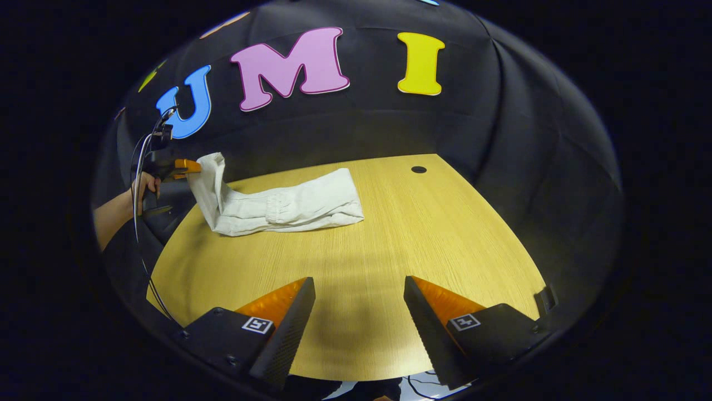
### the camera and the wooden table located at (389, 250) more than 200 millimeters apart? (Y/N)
Y.

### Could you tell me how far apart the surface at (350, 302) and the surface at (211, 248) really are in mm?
436 millimeters.

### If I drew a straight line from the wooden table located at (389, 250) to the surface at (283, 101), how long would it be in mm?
564 millimeters.

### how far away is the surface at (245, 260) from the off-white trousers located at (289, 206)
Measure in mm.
197 millimeters.

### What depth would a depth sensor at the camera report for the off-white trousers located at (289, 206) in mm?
437 millimeters.

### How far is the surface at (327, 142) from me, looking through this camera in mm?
593 millimeters.

